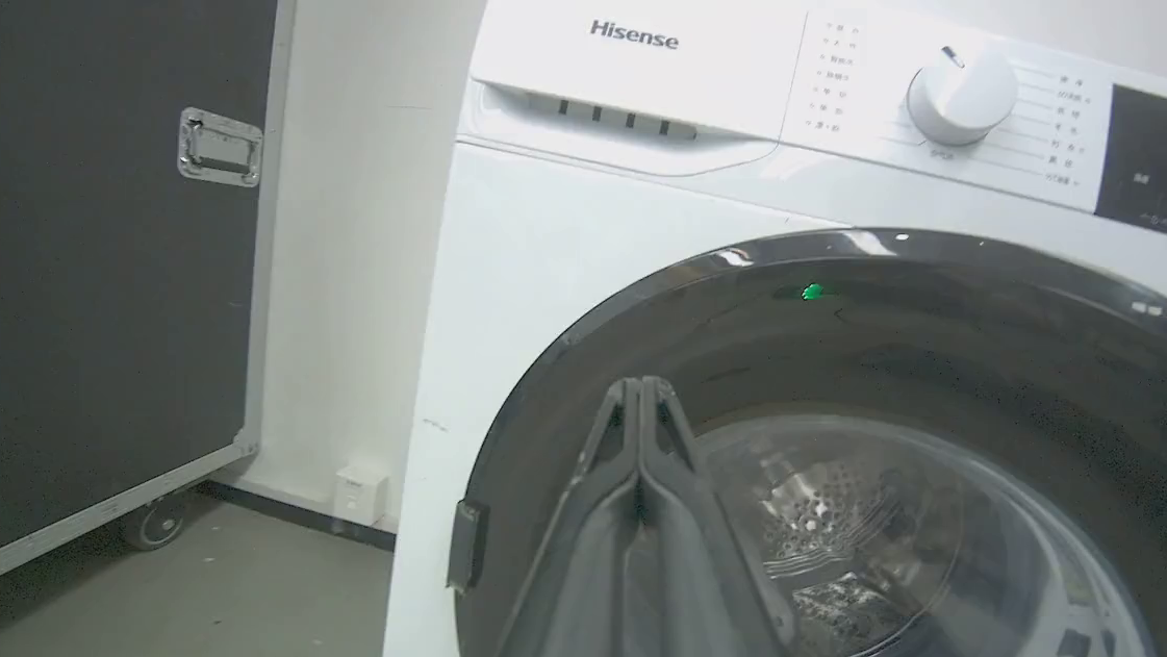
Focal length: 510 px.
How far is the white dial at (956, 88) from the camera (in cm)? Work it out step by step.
Real span ≈ 5.2 cm
Opposite edges: (932, 62), (994, 128)
Span in the image = √((994 - 932)² + (128 - 62)²) = 91 px
Distance from the camera = focal length × real span / span in the image = 510 × 5.2 / 91 = 29.1 cm
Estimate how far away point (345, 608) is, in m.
0.869
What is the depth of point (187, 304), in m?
0.807
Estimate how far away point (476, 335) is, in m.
0.348
